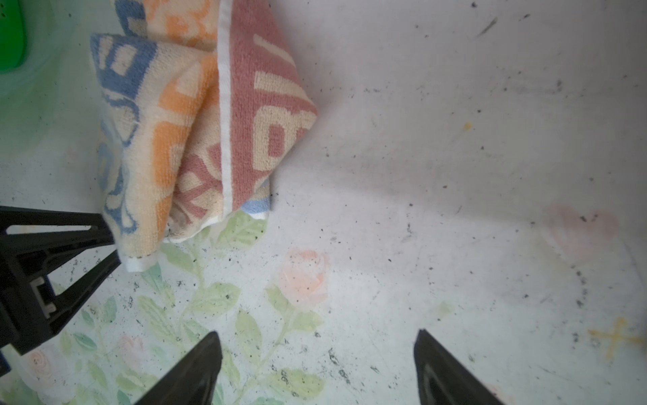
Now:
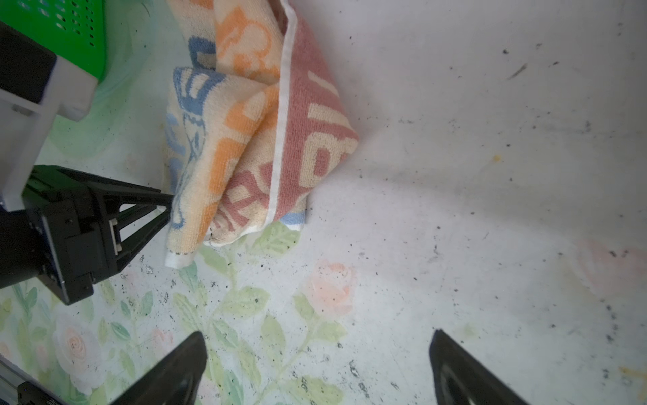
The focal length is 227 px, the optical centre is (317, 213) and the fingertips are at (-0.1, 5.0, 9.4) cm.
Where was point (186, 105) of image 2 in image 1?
[106, 81]
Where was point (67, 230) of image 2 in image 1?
out of view
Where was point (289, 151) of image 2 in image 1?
[237, 130]
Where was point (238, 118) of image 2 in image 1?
[171, 96]
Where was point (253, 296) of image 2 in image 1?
[224, 292]
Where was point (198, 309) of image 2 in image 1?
[166, 311]
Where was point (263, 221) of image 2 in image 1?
[222, 210]
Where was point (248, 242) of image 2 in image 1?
[212, 235]
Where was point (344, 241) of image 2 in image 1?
[315, 227]
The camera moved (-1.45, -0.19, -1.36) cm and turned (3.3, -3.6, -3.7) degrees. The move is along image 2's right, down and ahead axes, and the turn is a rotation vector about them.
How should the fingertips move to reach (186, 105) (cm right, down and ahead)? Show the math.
Same point in image 1: (106, 81)
Lens distortion: small
With the camera's turn undone = (106, 81) rotated by (-3.3, 3.6, 3.7) degrees = (145, 92)
Shift in x = 145 - 186 = -41 px
Pixels from centre = 145 - 317 = -172 px
Depth = (focal length × move right - pixels from centre × move ahead) / shift = (227 × (-1.45) - (-172) × (-1.36)) / (-41) = (-329.15 - 233.92) / (-41) = -563.07 / (-41) = 13.7 cm
Right of the camera ≈ -7.9 cm
Down from the camera ≈ -6.1 cm
From the fingertips = (right, down, depth) - fingertips = (-7.9, -6.1, 13.7) - (-0.1, 5.0, 9.4) = (-7.8, -11.1, 4.3) cm
Is that point where the fingertips would close? no
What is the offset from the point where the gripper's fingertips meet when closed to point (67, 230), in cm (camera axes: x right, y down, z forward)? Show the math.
Same point in image 1: out of view, so can't triangulate
Depth by eye ≈ 13.9 cm
Right of the camera ≈ -15.4 cm
Down from the camera ≈ 0.9 cm
From the fingertips = (right, down, depth) - fingertips = (-15.4, 0.9, 13.9) - (-0.1, 5.0, 9.4) = (-15.3, -4.1, 4.5) cm
Is that point where the fingertips would close? no
